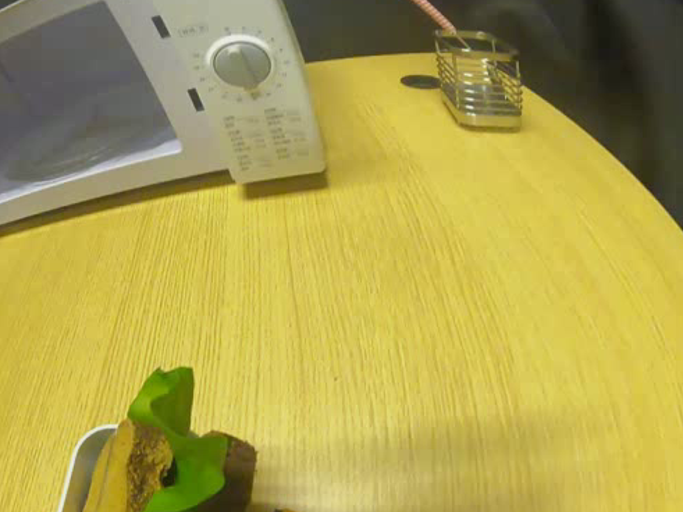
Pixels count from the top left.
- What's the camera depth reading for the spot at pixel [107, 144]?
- 0.411 m, roughly.
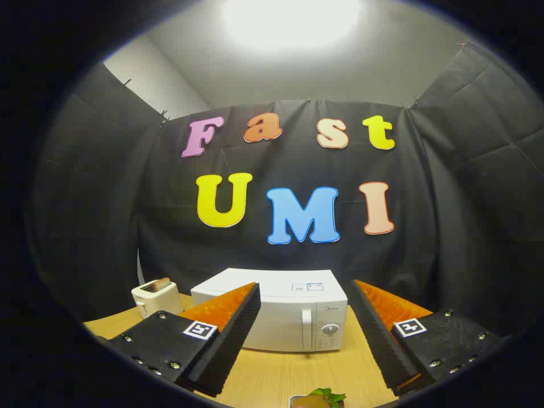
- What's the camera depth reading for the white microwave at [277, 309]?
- 0.366 m, roughly.
